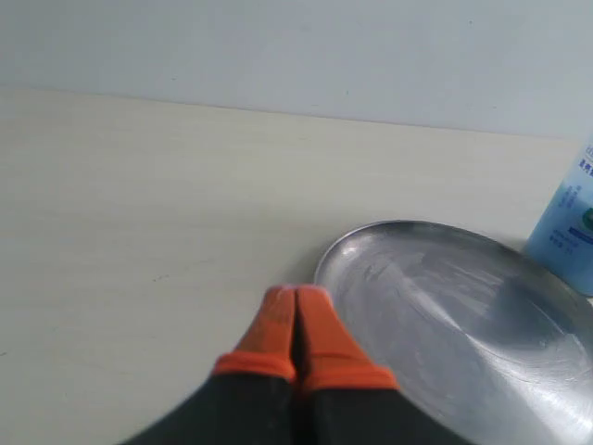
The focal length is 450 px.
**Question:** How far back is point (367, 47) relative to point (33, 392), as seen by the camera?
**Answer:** 360 millimetres

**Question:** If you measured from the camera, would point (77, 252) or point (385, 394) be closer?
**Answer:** point (385, 394)

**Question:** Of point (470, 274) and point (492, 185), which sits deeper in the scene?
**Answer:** point (492, 185)

